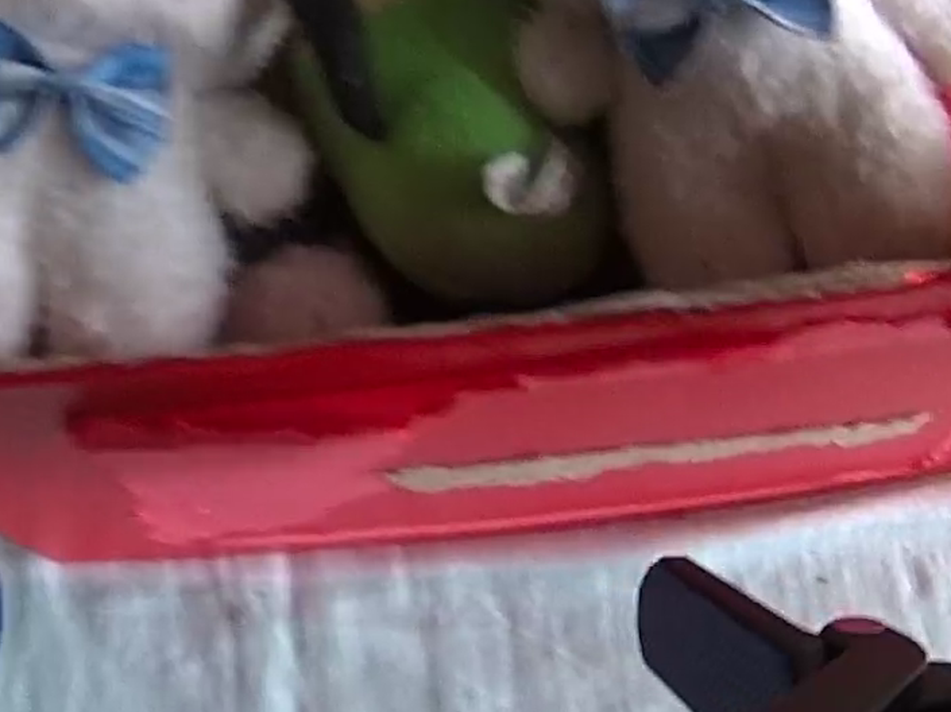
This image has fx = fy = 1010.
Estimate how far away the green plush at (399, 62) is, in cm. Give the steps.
Real size ≈ 4.6 cm
Opposite edges: (297, 97), (518, 23)
Size in pixels = √((518 − 297)² + (97 − 23)²) = 233 px
Depth = focal length × real size ÷ size in pixels = 1010 × 4.6 ÷ 233 = 19.9 cm
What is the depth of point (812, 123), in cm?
15.1
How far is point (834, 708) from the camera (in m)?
0.074
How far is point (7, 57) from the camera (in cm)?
17.2
